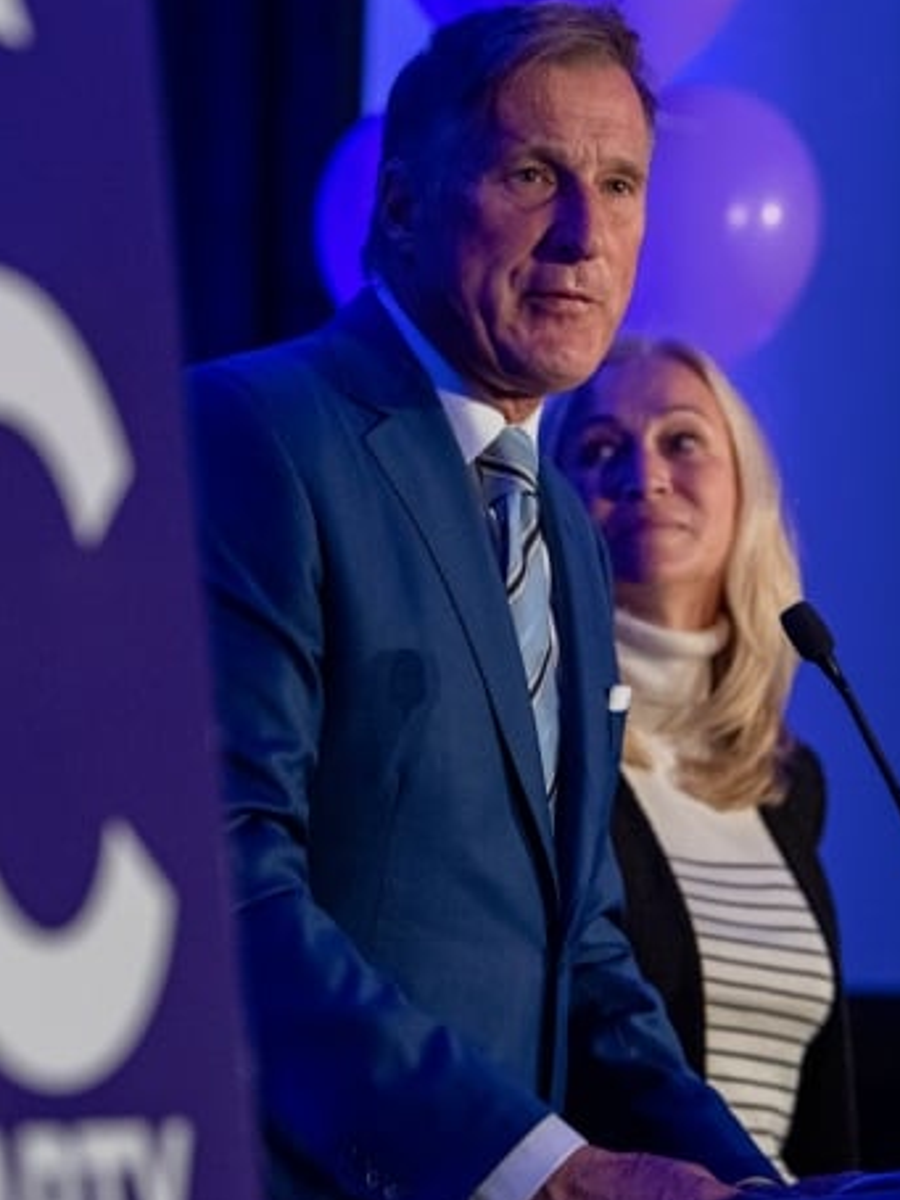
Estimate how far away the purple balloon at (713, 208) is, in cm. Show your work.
Opposite edges: (753, 96), (711, 354)
Physical size ≈ 27.6 cm
Size in the image = √((753 - 711)² + (354 - 96)²) = 261 px
Focal length ≈ 3360 px
Distance from the camera = focal length · physical size / size in the image = 3360 · 27.6 / 261 = 355.3 cm
